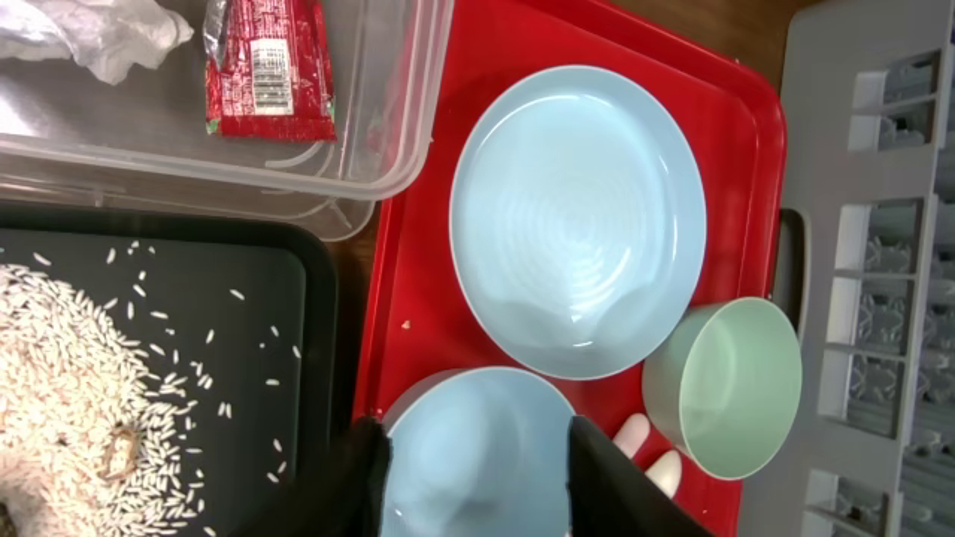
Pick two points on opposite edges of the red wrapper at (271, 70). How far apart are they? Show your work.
Physical span ≈ 5.3 cm
Endpoints: (206, 70), (330, 70)
Apparent span = 330 - 206 = 124 px
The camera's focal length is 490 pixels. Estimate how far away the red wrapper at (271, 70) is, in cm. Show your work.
Distance from the camera = focal length × physical span / apparent span = 490 × 5.3 / 124 = 20.9 cm
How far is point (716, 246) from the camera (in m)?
0.360
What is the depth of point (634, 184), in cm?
32.4
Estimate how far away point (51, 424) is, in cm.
19.8
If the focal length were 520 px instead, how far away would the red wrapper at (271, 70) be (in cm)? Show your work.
Distance from the camera = focal length × physical span / apparent span = 520 × 5.3 / 124 = 22.2 cm
